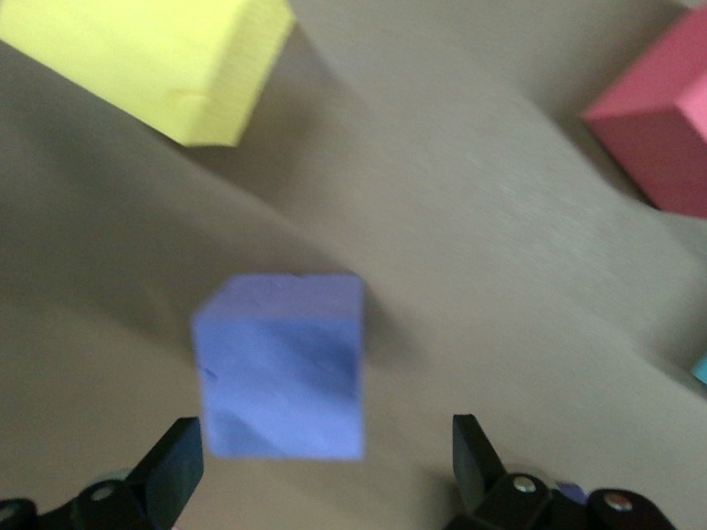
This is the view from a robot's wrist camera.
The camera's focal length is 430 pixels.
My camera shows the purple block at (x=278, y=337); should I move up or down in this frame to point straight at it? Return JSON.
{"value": "up"}
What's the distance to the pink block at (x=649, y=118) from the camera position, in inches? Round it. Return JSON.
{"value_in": 6}
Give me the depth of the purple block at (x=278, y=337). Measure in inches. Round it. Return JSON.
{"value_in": 6}
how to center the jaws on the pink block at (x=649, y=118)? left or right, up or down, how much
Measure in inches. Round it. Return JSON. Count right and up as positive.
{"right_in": 4, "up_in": 4}
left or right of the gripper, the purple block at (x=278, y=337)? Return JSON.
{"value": "left"}
